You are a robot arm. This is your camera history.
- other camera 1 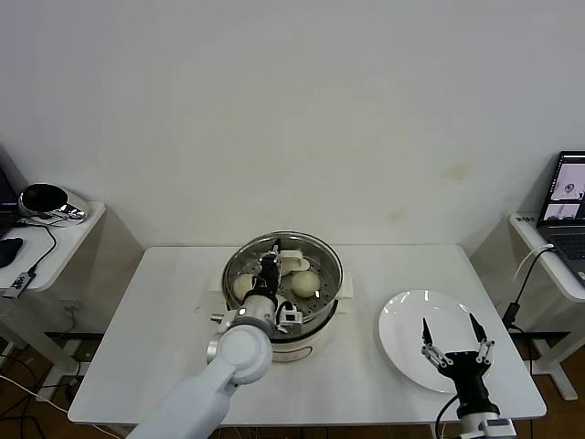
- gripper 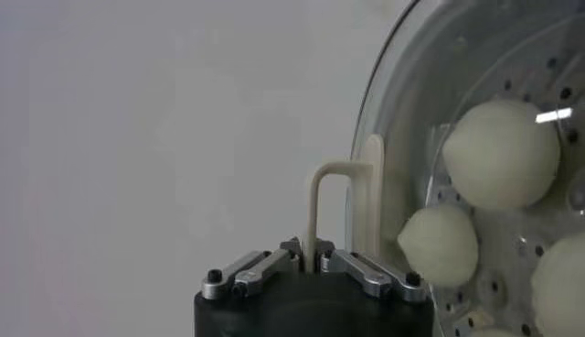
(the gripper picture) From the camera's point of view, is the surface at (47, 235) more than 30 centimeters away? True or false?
true
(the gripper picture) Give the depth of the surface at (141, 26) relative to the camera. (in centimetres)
49.0 centimeters
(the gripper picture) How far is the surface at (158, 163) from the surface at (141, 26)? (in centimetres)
22.8 centimeters
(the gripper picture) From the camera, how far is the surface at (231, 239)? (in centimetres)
48.9 centimeters
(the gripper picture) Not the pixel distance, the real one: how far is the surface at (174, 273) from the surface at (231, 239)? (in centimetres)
10.6 centimeters
